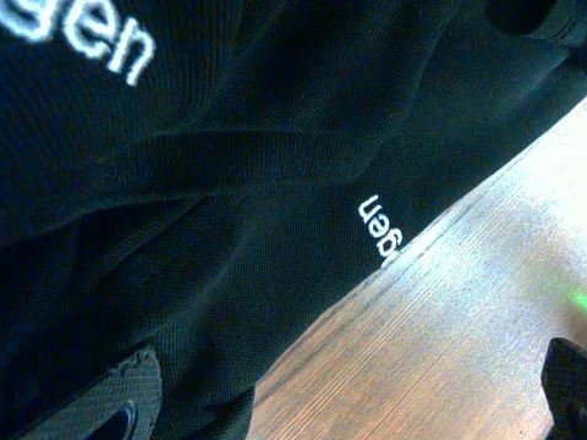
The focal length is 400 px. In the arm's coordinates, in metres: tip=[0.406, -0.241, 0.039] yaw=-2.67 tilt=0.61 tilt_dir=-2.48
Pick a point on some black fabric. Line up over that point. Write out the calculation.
Black fabric: at (164, 194)
Where the gripper would land: (280, 290)
Error right in the image ≈ -0.031 m
Error up in the image ≈ 0.039 m
Image right, in the arm's axes = (cos(yaw), sin(yaw)) = (cos(-2.67), sin(-2.67)) = (-0.891, -0.454)
Image up, in the arm's axes = (-sin(yaw), cos(yaw)) = (0.454, -0.891)
Move = error right × image right + error up × image up = -0.031 × (-0.891, -0.454) + 0.039 × (0.454, -0.891) = (0.045, -0.021) m
Goal = tip + move = (0.406, -0.241) + (0.045, -0.021) = (0.451, -0.262) m
Distance to move = √(0.045² + (-0.021)²) = 0.050 m
Already lined up (within 0.02 m)? 0.050 ≥ 0.02, so no
